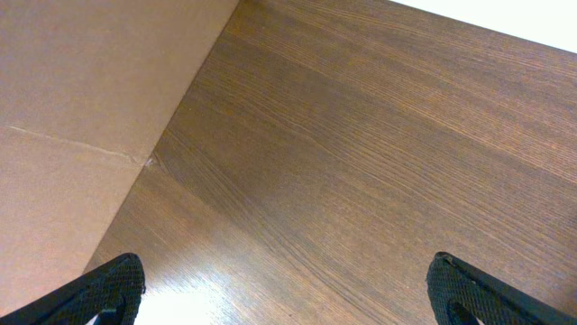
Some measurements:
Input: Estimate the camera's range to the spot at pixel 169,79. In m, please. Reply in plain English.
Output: From the lens, the spot at pixel 169,79 is about 0.503 m away.
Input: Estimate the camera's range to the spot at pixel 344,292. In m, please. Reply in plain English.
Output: From the lens, the spot at pixel 344,292 is about 0.392 m away.
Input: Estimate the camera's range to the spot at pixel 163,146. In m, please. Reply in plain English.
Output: From the lens, the spot at pixel 163,146 is about 0.533 m away.
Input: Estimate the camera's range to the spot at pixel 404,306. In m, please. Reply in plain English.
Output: From the lens, the spot at pixel 404,306 is about 0.368 m away.
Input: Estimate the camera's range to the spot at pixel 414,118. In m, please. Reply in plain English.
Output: From the lens, the spot at pixel 414,118 is about 0.406 m away.
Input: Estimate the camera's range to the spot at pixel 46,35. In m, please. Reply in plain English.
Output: From the lens, the spot at pixel 46,35 is about 0.344 m away.
